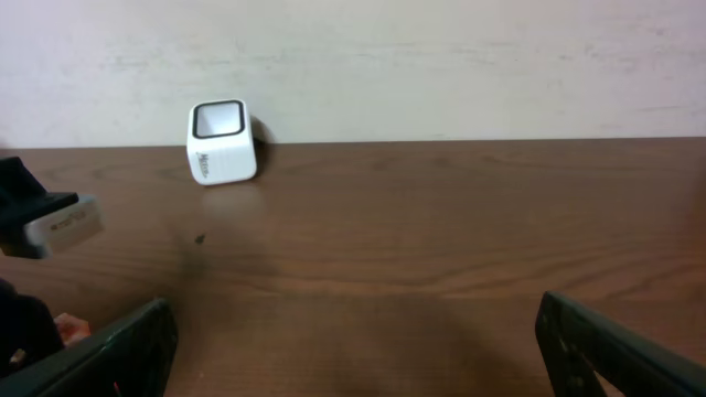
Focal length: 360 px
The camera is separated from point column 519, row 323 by 28.1 centimeters.
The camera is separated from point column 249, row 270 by 34.8 centimeters.
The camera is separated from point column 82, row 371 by 6.5 centimeters.
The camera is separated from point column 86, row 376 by 6.5 centimeters.
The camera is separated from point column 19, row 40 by 55.8 centimeters.
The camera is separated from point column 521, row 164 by 50.6 centimeters.
